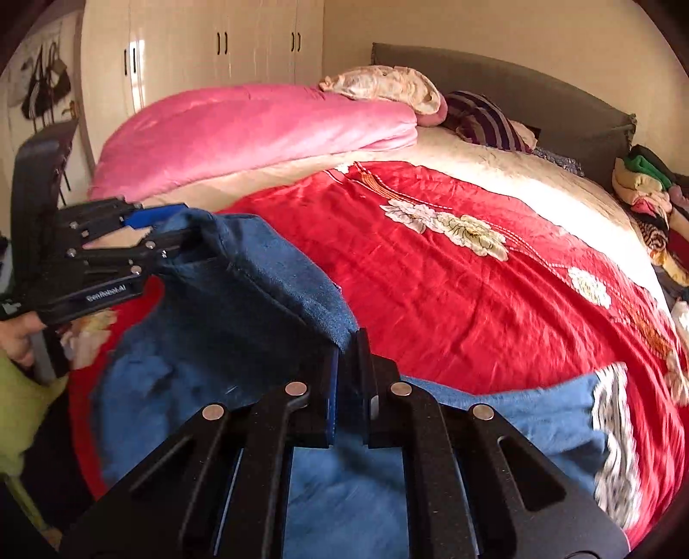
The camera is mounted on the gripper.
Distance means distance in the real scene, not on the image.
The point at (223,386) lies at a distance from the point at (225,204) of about 362 millimetres.
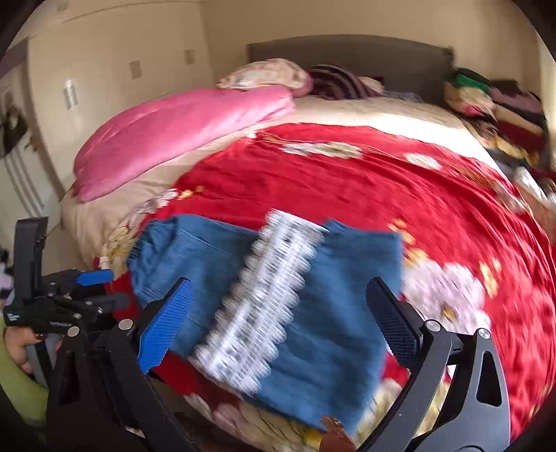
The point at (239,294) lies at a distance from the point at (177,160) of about 613 millimetres.
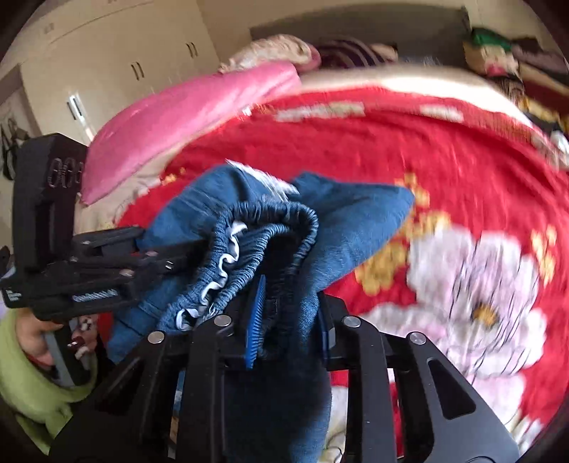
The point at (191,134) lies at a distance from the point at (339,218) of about 724 millimetres.
